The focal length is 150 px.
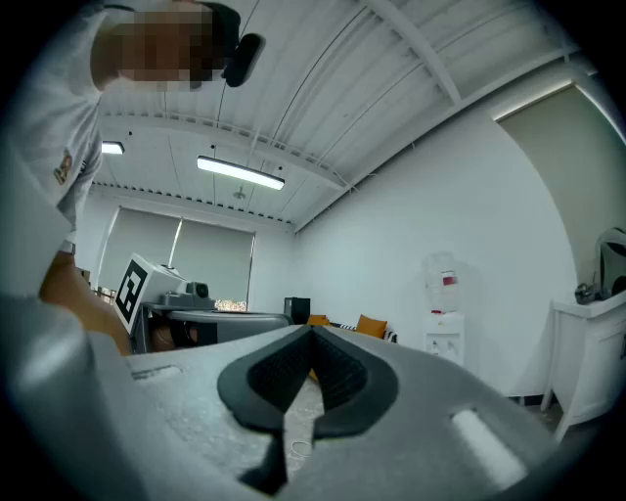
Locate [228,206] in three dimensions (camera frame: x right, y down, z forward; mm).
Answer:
(-1937, -986, 2970)

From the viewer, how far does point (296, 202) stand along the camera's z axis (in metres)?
2.935

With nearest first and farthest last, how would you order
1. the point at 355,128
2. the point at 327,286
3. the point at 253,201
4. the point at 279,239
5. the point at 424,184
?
the point at 424,184 → the point at 355,128 → the point at 327,286 → the point at 253,201 → the point at 279,239

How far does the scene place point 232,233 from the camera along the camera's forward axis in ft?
10.125

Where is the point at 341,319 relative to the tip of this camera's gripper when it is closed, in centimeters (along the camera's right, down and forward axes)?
(40.7, 95.7, 192.6)

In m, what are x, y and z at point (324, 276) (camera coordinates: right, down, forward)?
(0.171, 0.455, 2.581)

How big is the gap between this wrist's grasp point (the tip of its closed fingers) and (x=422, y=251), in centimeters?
162.3

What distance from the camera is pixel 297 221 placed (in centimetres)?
366.0

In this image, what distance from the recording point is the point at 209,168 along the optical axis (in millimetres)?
1434

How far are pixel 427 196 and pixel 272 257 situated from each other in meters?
3.126

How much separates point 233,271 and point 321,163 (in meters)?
2.695

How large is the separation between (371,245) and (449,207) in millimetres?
1010

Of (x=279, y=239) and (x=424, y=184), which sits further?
(x=279, y=239)

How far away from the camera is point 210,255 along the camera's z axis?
2.745 meters

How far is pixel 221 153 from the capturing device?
1727mm

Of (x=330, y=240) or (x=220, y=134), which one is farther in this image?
(x=330, y=240)

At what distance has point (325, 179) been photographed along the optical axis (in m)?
2.092

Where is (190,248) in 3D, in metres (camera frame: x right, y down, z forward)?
(-2.605, -0.057, 2.555)

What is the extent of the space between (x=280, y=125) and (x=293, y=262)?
111.15 inches

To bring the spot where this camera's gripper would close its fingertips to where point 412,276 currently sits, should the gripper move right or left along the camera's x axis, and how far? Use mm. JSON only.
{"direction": "right", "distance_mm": 1011}

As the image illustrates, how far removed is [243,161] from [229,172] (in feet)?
1.746

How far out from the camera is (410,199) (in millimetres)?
1485

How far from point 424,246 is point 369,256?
0.701 m

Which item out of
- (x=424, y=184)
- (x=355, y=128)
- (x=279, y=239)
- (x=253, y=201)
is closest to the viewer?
(x=424, y=184)

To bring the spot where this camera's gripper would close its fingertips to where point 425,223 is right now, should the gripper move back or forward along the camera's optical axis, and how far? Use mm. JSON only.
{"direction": "forward", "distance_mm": 1198}

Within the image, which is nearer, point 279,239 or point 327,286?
point 327,286

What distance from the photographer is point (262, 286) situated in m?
3.096
